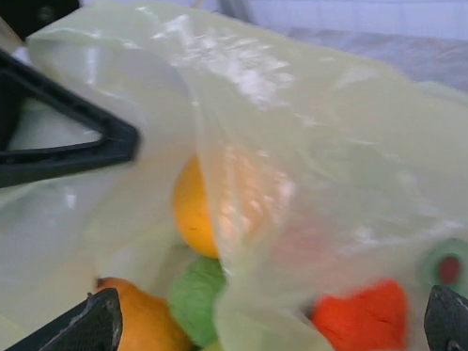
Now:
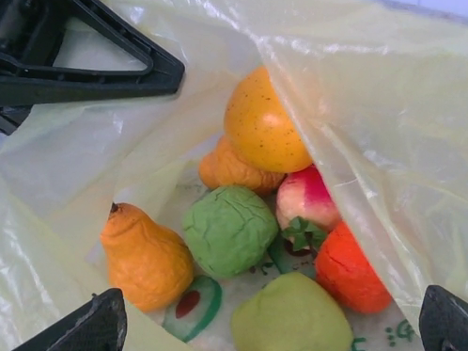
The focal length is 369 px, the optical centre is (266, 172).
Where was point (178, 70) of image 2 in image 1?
[132, 136]
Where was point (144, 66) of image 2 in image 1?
[99, 136]
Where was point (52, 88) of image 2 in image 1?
[3, 172]
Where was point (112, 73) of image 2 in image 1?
[65, 149]
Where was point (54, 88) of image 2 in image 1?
[4, 172]
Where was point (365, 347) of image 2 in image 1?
out of view
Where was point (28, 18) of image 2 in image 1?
out of view
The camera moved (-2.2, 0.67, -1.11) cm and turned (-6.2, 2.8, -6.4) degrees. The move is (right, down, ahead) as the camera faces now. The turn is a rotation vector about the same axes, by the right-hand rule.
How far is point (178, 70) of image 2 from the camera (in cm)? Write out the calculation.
Match in image 1: (132, 136)
Lens distortion: small
Corrected for the turn = (132, 136) rotated by (6.2, -2.8, 6.4) degrees = (116, 78)
Disparity in x = 116 - 178 = -62 px
Pixels from centre = 116 - 266 = -150 px
Depth = (focal length · move right - pixels from centre · move ahead) / disparity = (369 · (-2.2) - (-150) · (-1.11)) / (-62) = (-811.8 - 166.5) / (-62) = -978.3 / (-62) = 15.8 cm
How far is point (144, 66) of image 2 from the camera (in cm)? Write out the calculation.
Match in image 1: (99, 136)
Lens distortion: small
Corrected for the turn = (99, 136) rotated by (6.2, -2.8, 6.4) degrees = (81, 73)
Disparity in x = 81 - 144 = -63 px
Pixels from centre = 81 - 266 = -185 px
Depth = (focal length · move right - pixels from centre · move ahead) / disparity = (369 · (-2.2) - (-185) · (-1.11)) / (-63) = (-811.8 - 205.35) / (-63) = -1017.15 / (-63) = 16.1 cm
